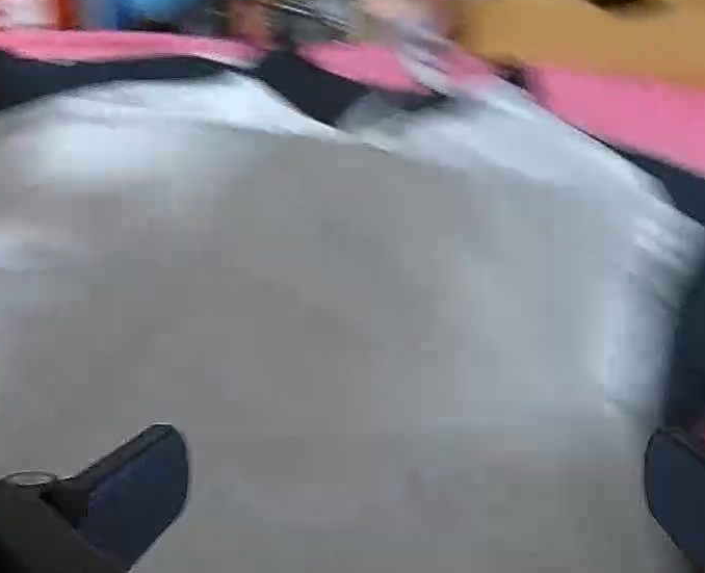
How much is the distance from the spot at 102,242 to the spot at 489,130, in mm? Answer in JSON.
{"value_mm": 222}
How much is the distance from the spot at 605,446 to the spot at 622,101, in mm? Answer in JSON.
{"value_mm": 368}
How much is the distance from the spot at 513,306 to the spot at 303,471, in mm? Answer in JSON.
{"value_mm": 112}
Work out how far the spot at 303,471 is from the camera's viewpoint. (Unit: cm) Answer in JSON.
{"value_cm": 23.6}
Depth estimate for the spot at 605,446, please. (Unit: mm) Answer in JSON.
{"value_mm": 236}
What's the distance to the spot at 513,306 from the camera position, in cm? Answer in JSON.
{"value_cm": 30.0}
